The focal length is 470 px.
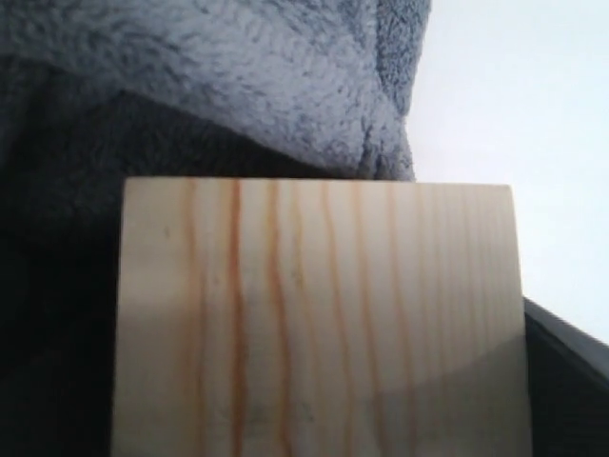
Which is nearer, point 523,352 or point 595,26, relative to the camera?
point 523,352

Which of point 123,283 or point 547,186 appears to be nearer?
point 123,283

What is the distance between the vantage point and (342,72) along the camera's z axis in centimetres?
10.5

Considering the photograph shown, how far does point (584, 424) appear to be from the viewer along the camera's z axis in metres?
0.085

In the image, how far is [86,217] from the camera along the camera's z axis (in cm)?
10.9

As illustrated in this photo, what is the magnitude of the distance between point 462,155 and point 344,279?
4.47 inches

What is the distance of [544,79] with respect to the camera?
191mm

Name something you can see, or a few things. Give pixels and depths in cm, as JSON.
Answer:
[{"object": "towel", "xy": [238, 76], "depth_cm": 8.6}, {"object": "cube", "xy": [319, 314], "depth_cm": 8.6}]

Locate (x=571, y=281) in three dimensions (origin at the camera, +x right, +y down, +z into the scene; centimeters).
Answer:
(10.3, 2.8, 18.3)

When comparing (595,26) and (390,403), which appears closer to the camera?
(390,403)

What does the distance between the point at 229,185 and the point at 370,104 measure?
0.145 feet

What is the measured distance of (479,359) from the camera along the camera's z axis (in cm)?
9.4

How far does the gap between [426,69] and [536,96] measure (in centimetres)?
4.7

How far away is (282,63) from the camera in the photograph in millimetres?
93

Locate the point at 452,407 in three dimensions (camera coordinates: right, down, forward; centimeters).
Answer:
(2.8, 3.8, 9.1)

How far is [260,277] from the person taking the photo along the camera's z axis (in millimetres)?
84

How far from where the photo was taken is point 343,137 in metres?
0.107

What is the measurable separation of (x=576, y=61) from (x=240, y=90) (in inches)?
6.62
